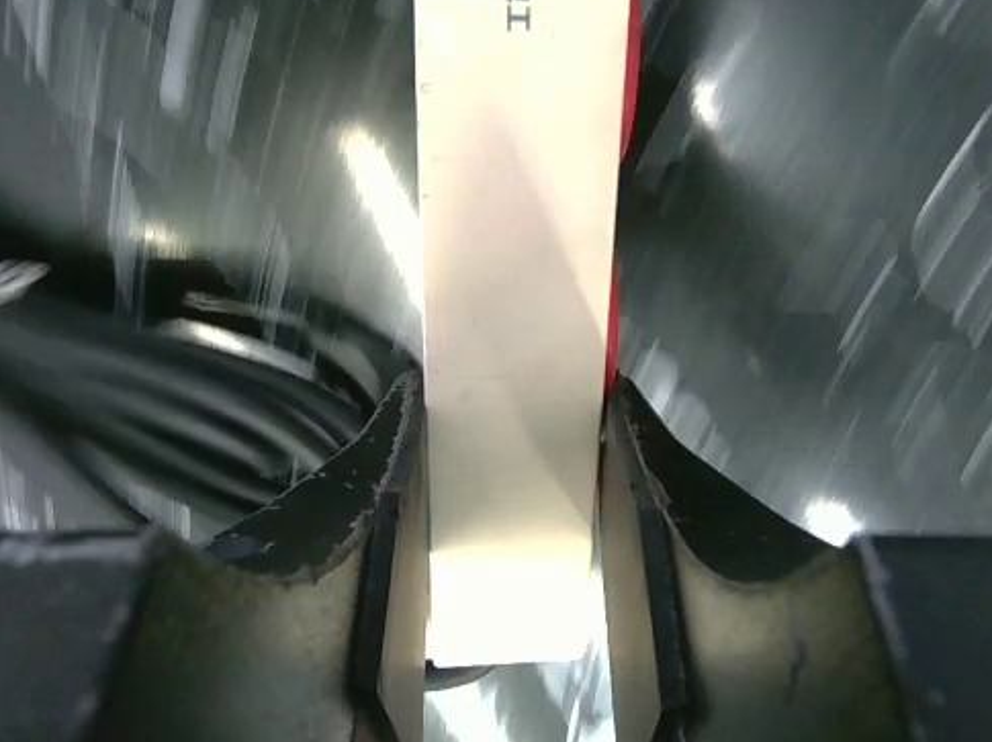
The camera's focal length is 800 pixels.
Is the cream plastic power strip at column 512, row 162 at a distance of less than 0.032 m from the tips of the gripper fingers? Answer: no
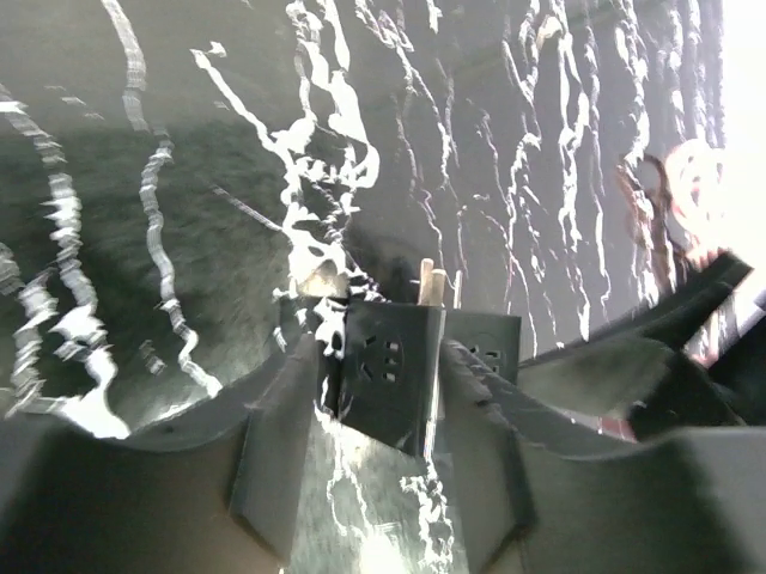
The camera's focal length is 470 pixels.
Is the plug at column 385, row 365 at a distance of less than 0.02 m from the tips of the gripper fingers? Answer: no
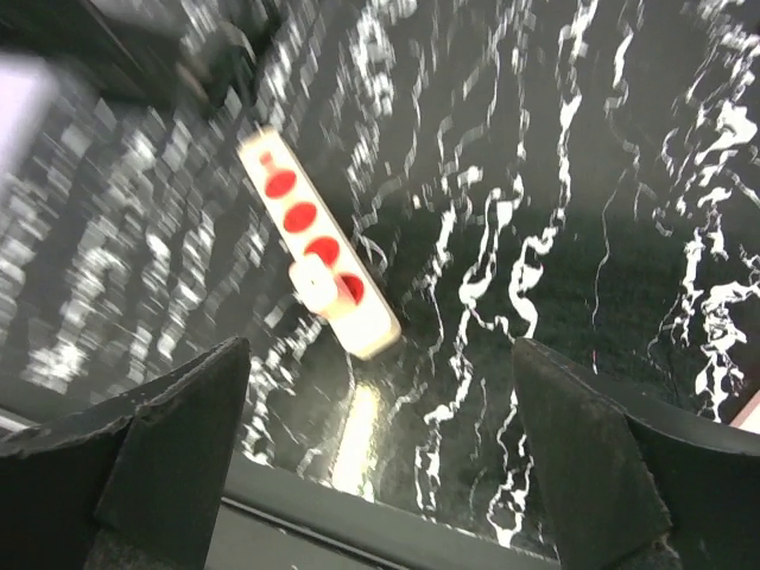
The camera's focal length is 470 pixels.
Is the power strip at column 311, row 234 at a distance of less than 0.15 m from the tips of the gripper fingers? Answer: no
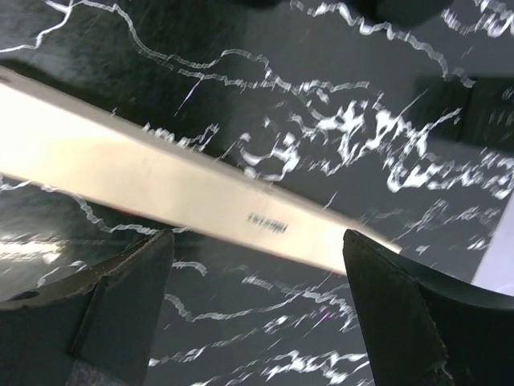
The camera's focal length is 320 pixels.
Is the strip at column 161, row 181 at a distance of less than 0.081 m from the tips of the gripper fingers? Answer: yes
